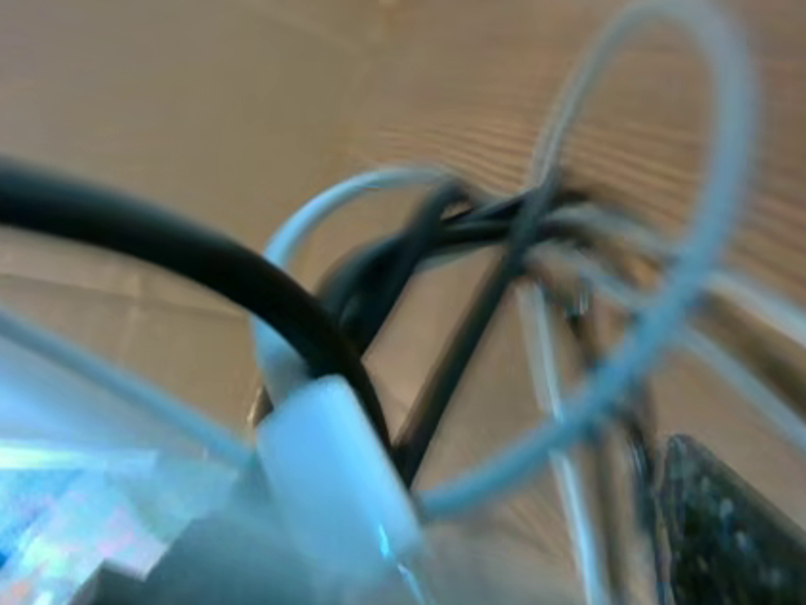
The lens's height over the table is 29.5 cm.
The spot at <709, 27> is 0.0 cm above the table.
